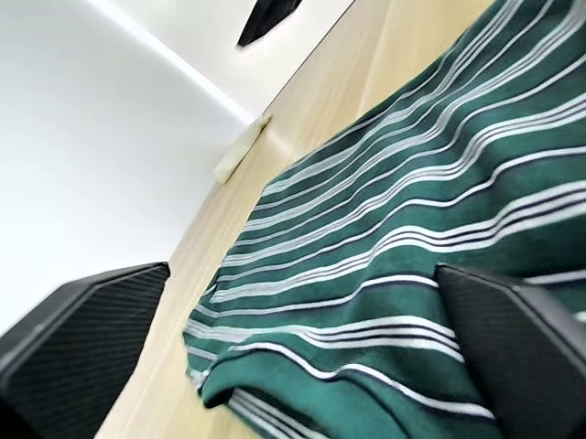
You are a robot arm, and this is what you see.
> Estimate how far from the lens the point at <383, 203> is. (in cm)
14 cm
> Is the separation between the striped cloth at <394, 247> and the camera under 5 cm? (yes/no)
No
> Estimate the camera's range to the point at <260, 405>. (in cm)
12 cm
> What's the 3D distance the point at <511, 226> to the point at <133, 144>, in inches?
32 in
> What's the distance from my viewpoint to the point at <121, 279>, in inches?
3 in
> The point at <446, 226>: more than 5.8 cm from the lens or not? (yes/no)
Yes
